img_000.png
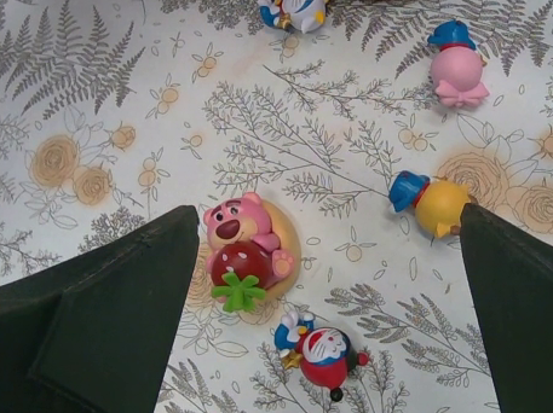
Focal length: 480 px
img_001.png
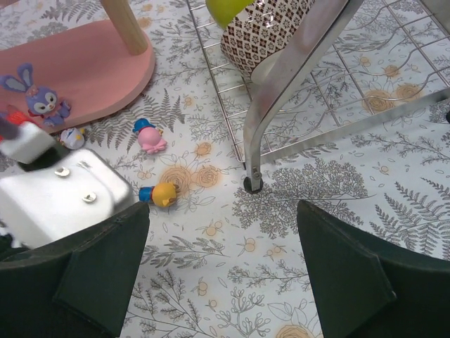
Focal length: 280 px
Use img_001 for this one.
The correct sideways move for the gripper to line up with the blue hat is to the left.
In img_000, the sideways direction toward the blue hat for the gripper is right.
